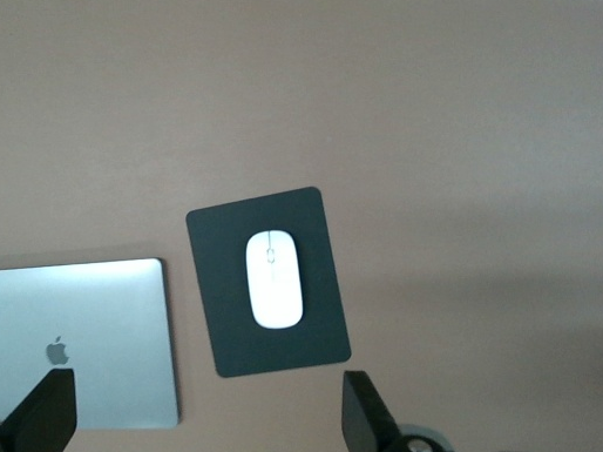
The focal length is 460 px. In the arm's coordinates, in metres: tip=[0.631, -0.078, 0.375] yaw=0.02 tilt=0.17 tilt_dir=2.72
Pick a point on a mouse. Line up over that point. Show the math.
Mouse: pixel (273, 278)
Spot straight below the gripper: (277, 271)
Gap right in the image ≈ -0.004 m
Gap up in the image ≈ -0.008 m
Image right, in the arm's axes = (cos(yaw), sin(yaw)) = (cos(0.02), sin(0.02)) = (1.000, 0.020)
Image up, in the arm's axes = (-sin(yaw), cos(yaw)) = (-0.020, 1.000)
Move = gap right × image right + gap up × image up = -0.004 × (1.000, 0.020) + (-0.008) × (-0.020, 1.000) = (-0.004, -0.008) m
Target = tip + move = (0.631, -0.078) + (-0.004, -0.008) = (0.627, -0.086) m
Length of the move = √((-0.004)² + (-0.008)²) = 0.009 m
Lined up already (within 0.02 m)? 0.009 < 0.02, so yes
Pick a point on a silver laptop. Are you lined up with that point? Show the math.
Silver laptop: pixel (94, 319)
Spot straight below the gripper: (277, 271)
Gap right in the image ≈ -0.230 m
Gap up in the image ≈ -0.063 m
Image right, in the arm's axes = (cos(yaw), sin(yaw)) = (cos(0.02), sin(0.02)) = (1.000, 0.020)
Image up, in the arm's axes = (-sin(yaw), cos(yaw)) = (-0.020, 1.000)
Move = gap right × image right + gap up × image up = -0.230 × (1.000, 0.020) + (-0.063) × (-0.020, 1.000) = (-0.229, -0.068) m
Target = tip + move = (0.631, -0.078) + (-0.229, -0.068) = (0.402, -0.146) m
Length of the move = √((-0.229)² + (-0.068)²) = 0.239 m
Lined up (within 0.02 m)? 0.239 ≥ 0.02, so no
